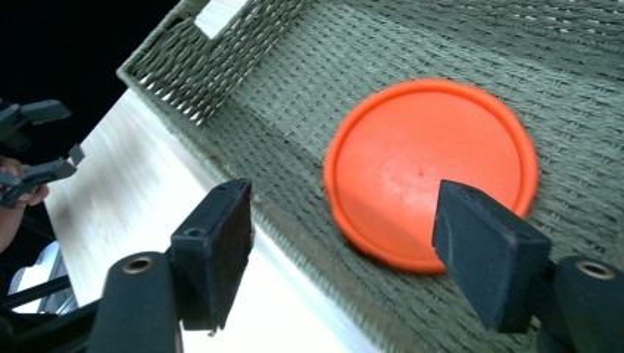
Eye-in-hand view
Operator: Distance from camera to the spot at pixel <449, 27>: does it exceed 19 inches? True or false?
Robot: false
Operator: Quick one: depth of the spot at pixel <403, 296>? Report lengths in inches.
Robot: roughly 9.0 inches
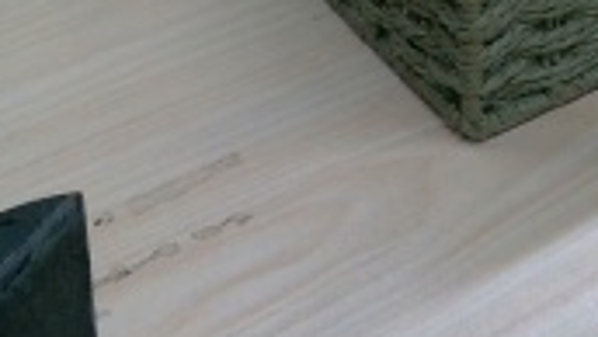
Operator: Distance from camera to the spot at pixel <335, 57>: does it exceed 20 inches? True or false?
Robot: false
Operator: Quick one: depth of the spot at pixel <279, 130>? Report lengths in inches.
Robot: roughly 10.2 inches
